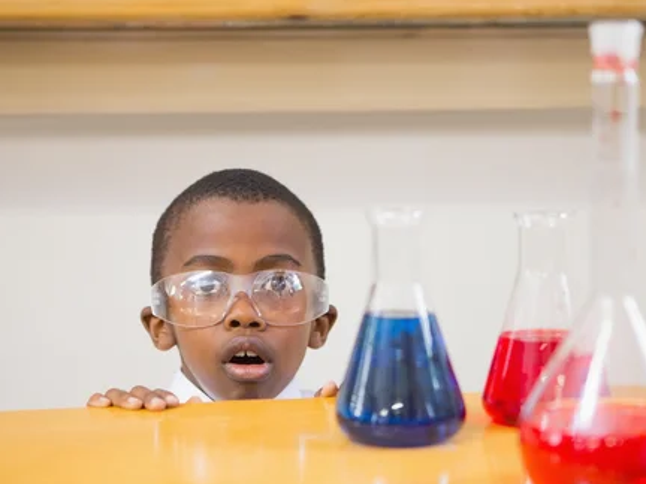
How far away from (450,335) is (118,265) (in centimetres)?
57

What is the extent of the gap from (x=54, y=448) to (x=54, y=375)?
1.11 meters

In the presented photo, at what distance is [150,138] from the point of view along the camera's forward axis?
173 centimetres

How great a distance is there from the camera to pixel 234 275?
1237 millimetres

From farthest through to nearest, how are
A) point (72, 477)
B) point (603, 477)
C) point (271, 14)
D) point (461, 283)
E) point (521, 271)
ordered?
point (461, 283) → point (271, 14) → point (521, 271) → point (72, 477) → point (603, 477)

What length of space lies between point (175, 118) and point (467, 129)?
478 mm

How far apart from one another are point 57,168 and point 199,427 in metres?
1.06

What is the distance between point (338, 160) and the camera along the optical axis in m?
1.74

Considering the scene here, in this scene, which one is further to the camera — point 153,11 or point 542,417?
point 153,11

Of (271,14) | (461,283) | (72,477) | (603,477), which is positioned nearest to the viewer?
(603,477)

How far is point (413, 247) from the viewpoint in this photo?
687 millimetres

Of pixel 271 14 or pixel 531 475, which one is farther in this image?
pixel 271 14

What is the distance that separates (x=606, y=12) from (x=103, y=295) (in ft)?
3.01

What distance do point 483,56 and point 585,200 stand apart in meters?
0.30

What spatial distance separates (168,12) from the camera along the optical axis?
4.94ft

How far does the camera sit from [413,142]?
174 centimetres

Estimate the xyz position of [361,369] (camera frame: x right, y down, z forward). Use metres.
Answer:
(0.02, 0.08, 0.68)

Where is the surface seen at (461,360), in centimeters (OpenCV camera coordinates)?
(23, 20, 180)

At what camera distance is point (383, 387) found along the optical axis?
26.1 inches

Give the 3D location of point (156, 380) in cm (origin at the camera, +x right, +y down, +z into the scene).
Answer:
(-28, 23, 180)

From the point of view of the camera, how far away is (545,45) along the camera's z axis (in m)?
1.66

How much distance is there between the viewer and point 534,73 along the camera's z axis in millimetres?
1658
